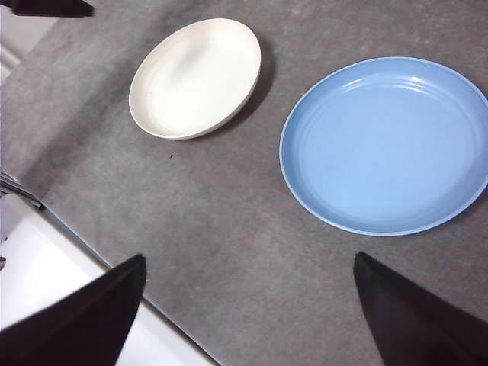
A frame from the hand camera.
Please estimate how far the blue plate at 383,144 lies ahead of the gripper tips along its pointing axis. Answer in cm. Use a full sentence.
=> Counting only the direction the gripper points, the blue plate at 383,144 is ahead of the jaw tips by 24.0 cm.
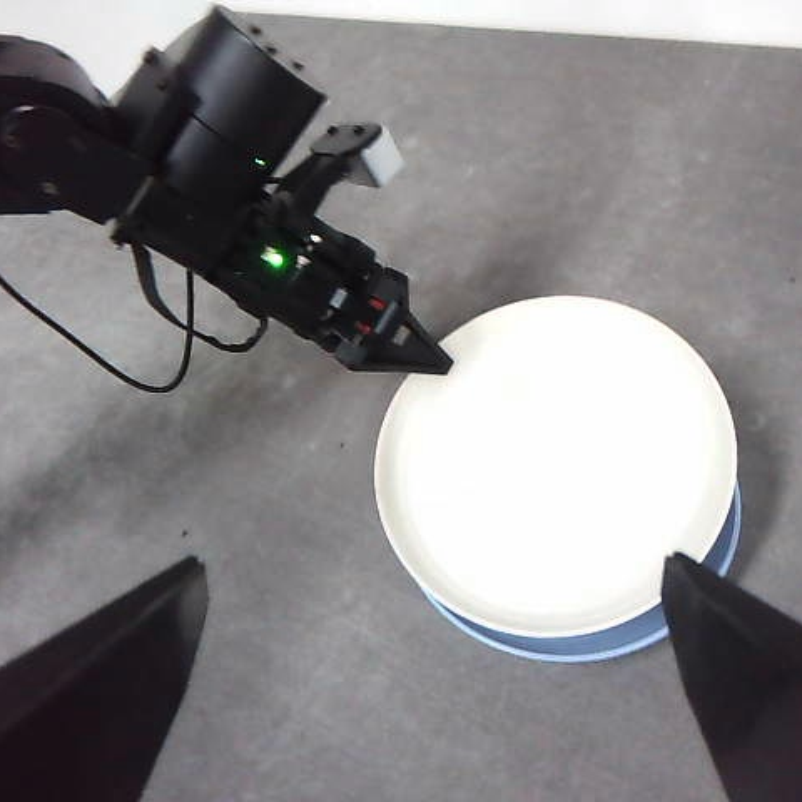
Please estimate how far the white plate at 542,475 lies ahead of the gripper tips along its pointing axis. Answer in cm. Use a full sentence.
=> Counting only the direction the gripper points, the white plate at 542,475 is ahead of the jaw tips by 28.7 cm.
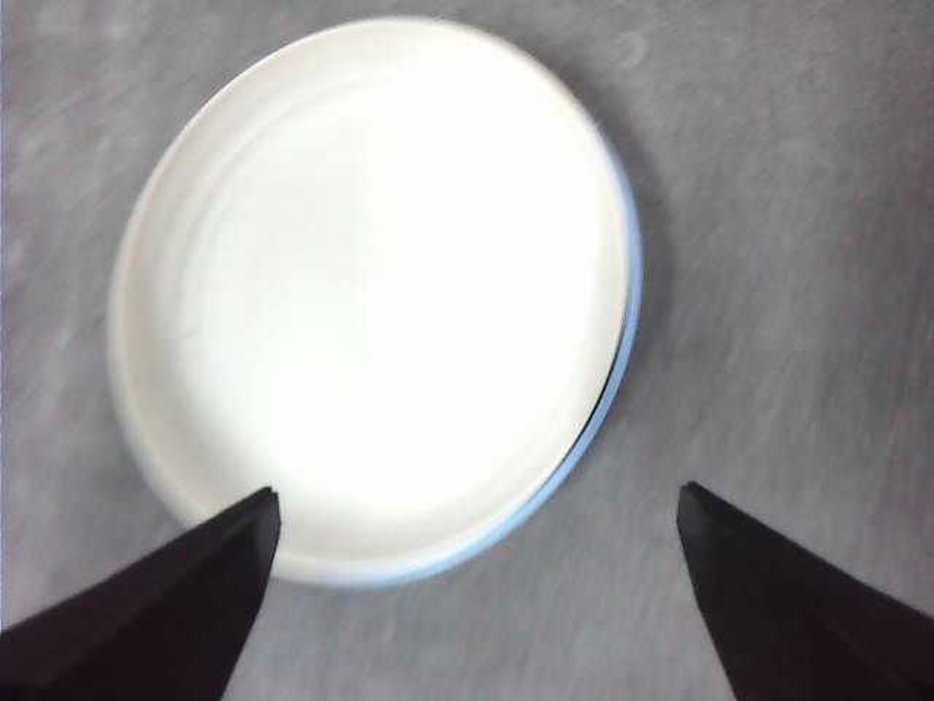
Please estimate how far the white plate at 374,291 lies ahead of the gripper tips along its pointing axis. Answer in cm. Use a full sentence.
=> Counting only the direction the gripper points, the white plate at 374,291 is ahead of the jaw tips by 15.7 cm.
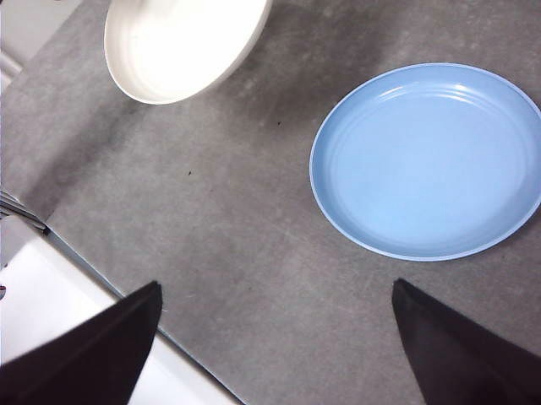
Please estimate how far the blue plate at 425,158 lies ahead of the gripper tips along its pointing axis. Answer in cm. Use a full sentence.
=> Counting only the direction the gripper points, the blue plate at 425,158 is ahead of the jaw tips by 24.1 cm.
